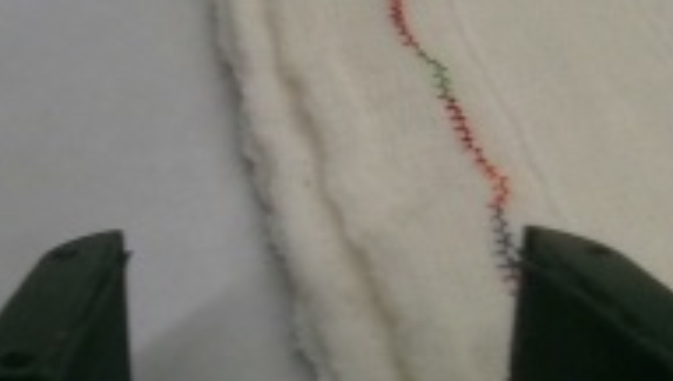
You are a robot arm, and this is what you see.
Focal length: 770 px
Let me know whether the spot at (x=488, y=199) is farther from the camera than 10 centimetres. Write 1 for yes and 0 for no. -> 1
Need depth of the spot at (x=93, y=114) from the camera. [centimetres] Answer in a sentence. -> The photo places the spot at (x=93, y=114) at a depth of 14.7 centimetres.
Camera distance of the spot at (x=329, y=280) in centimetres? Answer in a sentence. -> The camera sees the spot at (x=329, y=280) at a depth of 13.1 centimetres.
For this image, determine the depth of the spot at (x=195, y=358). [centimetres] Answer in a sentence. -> The depth of the spot at (x=195, y=358) is 12.6 centimetres.
